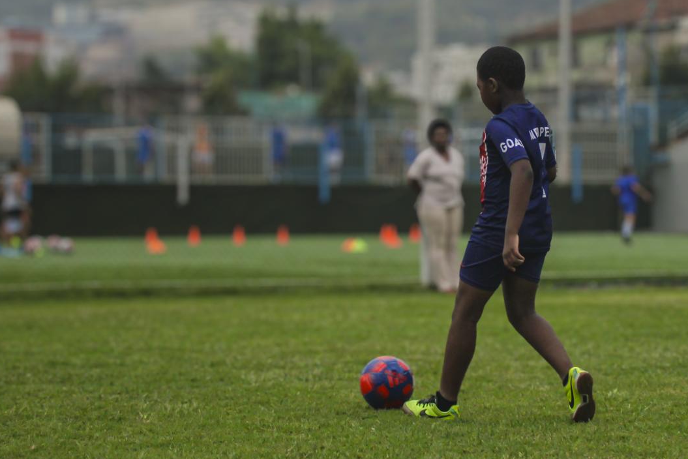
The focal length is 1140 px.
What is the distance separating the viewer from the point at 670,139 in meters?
34.2

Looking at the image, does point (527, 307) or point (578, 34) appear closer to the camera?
point (527, 307)

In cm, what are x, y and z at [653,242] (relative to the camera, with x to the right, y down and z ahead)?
(685, 29, 2550)

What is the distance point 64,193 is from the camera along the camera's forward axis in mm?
25672

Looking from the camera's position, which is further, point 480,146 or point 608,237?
point 608,237

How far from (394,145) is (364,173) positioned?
1.22 meters

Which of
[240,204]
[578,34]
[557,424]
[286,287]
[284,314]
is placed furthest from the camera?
[578,34]

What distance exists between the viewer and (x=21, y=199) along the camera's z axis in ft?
70.8

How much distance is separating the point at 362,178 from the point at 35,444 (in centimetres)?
2614

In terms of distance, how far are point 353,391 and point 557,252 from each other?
14.4 meters

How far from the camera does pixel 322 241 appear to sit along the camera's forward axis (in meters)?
25.5

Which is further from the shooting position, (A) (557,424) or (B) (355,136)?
(B) (355,136)

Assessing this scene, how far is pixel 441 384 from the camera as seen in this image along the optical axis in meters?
5.79

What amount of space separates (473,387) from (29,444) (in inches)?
105

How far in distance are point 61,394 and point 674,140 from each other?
30.0 meters

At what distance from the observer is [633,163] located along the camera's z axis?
33.7 metres

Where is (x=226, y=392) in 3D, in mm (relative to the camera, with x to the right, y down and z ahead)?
(-674, 938, 6557)

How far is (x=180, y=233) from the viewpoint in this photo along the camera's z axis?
87.8ft

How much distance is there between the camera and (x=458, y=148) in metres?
30.0

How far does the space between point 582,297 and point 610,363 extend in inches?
200

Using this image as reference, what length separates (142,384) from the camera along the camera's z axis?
6.85 m

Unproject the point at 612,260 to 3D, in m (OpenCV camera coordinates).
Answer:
(4.36, 0.50, 18.71)

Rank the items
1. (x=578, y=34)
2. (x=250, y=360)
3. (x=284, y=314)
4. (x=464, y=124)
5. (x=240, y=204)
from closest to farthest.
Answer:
1. (x=250, y=360)
2. (x=284, y=314)
3. (x=240, y=204)
4. (x=464, y=124)
5. (x=578, y=34)
